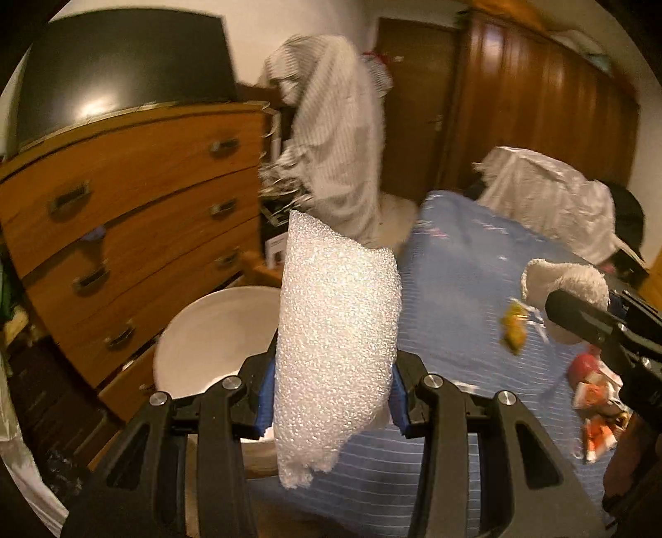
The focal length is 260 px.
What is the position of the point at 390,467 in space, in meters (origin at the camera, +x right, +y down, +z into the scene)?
(0.056, 0.188, 0.194)

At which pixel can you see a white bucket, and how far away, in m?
(207,339), 0.341 m

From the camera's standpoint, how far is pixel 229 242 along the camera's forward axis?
0.74m

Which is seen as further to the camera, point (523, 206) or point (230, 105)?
point (523, 206)

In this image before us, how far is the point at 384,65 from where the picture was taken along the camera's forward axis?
1.79 meters

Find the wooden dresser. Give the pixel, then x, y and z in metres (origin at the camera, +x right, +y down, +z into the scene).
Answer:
[137, 199], at (-0.406, -0.159, 0.393)

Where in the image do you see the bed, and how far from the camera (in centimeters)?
[468, 298], 47.2 centimeters

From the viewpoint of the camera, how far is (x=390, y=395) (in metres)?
0.08

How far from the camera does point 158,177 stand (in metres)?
0.42

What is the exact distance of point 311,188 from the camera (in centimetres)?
103.6

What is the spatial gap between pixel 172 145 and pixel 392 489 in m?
0.68

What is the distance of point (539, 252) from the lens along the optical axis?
802mm

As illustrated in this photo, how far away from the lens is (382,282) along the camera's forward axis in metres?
0.11

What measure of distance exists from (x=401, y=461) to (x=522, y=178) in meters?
1.63

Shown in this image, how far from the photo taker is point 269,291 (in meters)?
0.36

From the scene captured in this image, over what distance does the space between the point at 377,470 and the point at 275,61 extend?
1535 millimetres

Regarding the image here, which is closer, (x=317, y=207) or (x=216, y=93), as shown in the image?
(x=216, y=93)

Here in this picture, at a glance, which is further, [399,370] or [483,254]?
[483,254]

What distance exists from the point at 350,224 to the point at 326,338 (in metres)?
1.28

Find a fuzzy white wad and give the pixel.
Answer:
(559, 277)

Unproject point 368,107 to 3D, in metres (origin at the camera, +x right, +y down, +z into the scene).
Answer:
(0.222, -1.086, 1.378)
